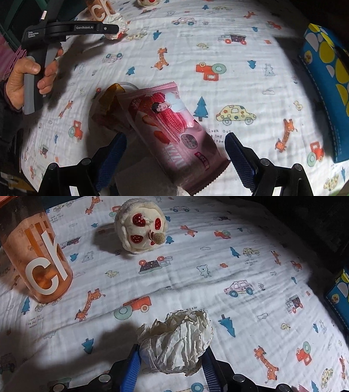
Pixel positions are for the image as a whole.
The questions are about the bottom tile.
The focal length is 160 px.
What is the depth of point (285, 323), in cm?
19.9
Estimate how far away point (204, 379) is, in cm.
15.5
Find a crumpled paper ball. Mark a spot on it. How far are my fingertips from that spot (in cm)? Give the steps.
Where the fingertips would meet: at (169, 349), depth ≈ 13.1 cm
Crumpled paper ball: at (176, 341), depth ≈ 10.1 cm
Ahead = object depth - fingertip depth = 10.1 - 13.1 = -3.0 cm
Right of the fingertips ≈ 0.4 cm
Down from the fingertips ≈ -1.3 cm
Straight-line distance = sqrt(ahead^2 + right^2 + down^2) = sqrt((-3.0)^2 + 0.4^2 + (-1.3)^2) = 3.3 cm
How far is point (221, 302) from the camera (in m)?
0.210
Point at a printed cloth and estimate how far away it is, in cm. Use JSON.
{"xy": [223, 261], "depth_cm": 25.8}
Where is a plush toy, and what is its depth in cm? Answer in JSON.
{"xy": [142, 226], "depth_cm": 19.9}
